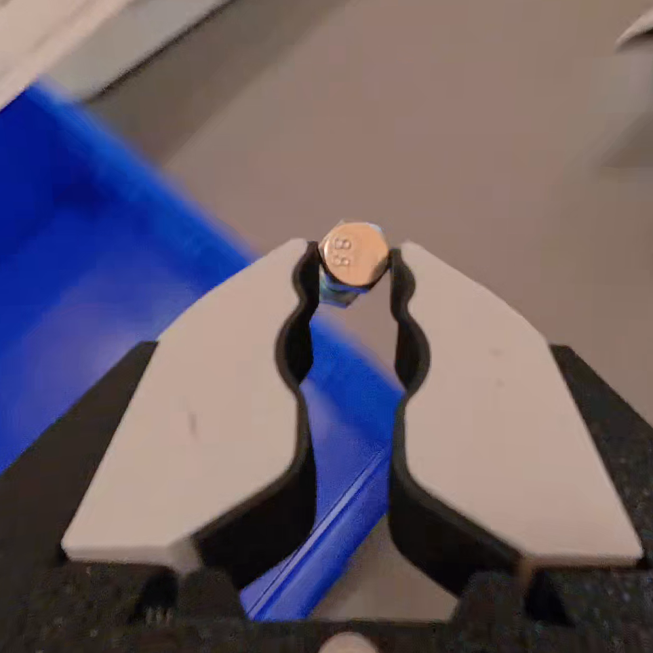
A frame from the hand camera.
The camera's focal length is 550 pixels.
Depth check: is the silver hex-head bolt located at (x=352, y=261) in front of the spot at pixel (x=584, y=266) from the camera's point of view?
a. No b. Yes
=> b.
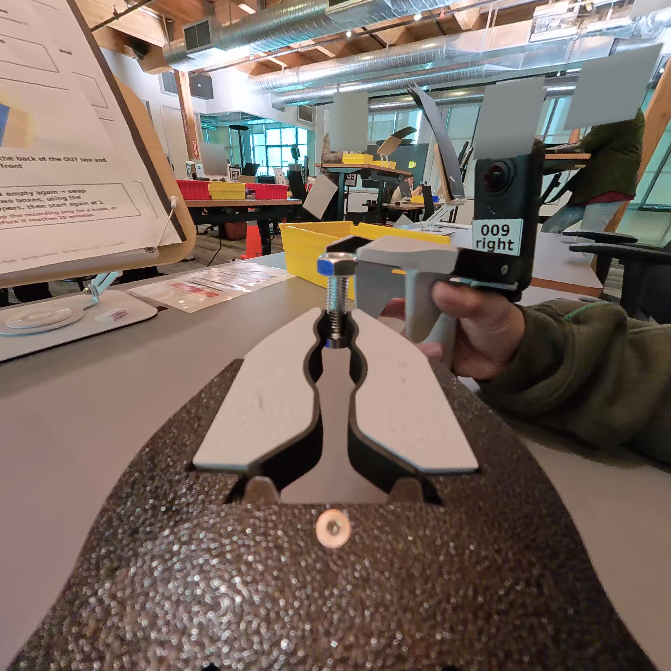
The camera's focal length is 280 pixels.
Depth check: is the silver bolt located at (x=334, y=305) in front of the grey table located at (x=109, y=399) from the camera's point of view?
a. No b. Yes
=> b.
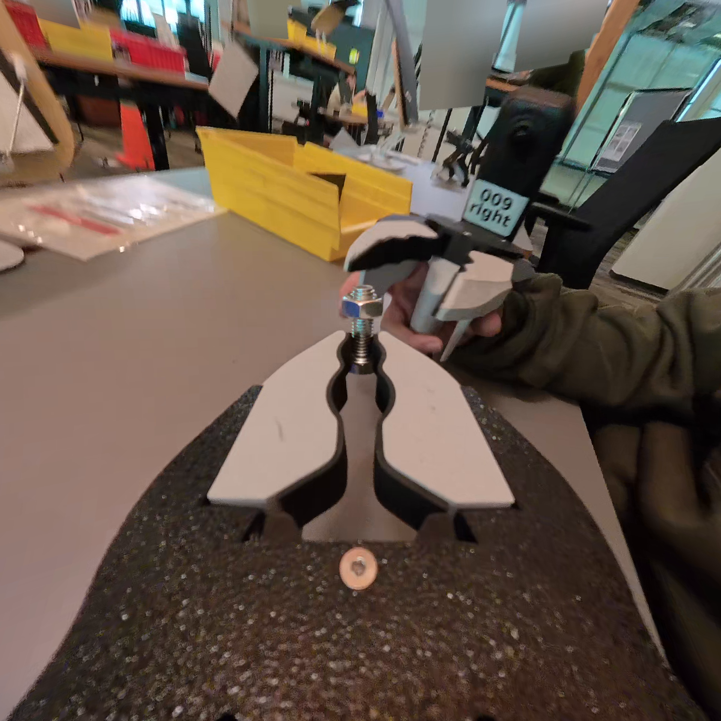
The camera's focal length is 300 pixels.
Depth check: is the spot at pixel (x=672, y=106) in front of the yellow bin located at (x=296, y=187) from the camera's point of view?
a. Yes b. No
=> b.
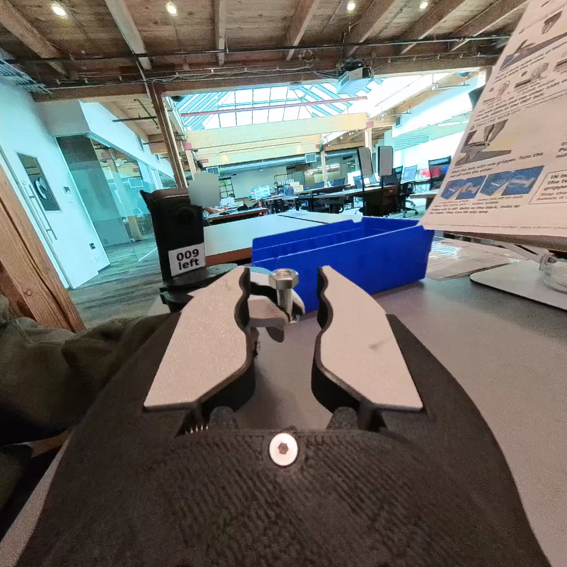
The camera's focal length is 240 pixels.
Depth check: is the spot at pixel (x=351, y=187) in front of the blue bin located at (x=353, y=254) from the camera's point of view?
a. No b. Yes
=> a.
